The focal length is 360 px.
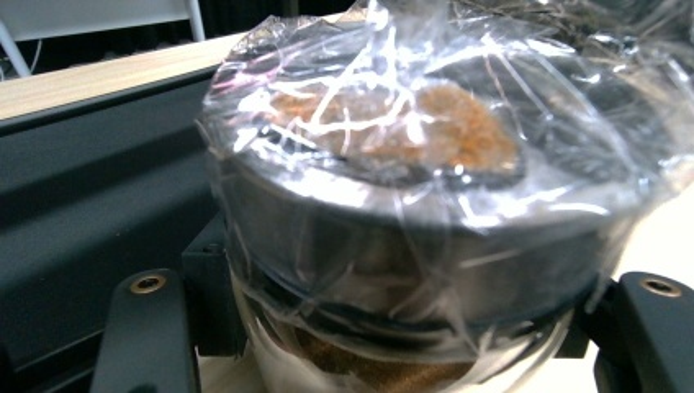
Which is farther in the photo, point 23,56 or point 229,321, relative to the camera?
point 23,56

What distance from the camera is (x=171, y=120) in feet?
0.785

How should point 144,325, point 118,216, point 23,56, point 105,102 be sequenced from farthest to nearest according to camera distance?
point 23,56 > point 105,102 > point 118,216 > point 144,325

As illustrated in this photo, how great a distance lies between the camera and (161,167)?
0.200 meters

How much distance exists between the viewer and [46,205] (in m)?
0.171

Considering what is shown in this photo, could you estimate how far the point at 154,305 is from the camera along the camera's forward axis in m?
0.066

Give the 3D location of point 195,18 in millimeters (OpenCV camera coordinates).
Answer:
(-729, -863, 1715)

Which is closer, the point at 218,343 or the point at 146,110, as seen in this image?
the point at 218,343

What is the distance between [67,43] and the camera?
167.5 centimetres

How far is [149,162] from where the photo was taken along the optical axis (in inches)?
7.97

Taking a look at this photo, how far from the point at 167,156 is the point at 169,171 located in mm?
15

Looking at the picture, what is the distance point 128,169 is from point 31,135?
0.075 metres

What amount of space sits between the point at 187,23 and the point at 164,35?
137mm

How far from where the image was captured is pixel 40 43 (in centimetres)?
149.5

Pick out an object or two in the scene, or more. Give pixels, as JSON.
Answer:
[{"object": "wrapped jar", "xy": [410, 189]}]

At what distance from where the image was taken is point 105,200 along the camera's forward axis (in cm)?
17.7

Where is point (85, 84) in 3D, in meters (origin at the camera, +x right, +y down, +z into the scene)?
(-0.210, -0.090, 0.284)
